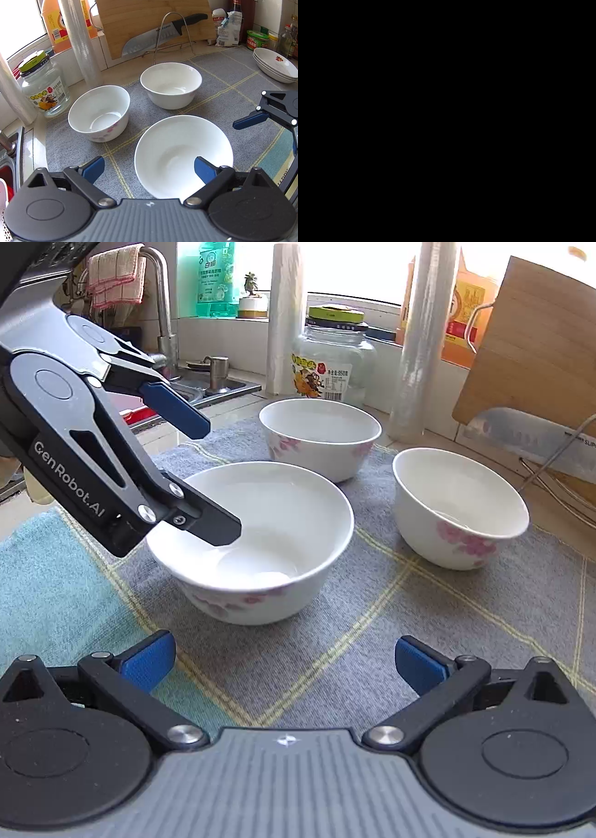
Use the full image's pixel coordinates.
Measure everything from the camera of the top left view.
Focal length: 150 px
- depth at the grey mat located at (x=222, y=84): 13 in.
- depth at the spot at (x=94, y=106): 11 in.
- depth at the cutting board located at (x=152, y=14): 13 in.
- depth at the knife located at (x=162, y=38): 14 in.
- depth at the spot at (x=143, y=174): 6 in.
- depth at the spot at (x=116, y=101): 11 in.
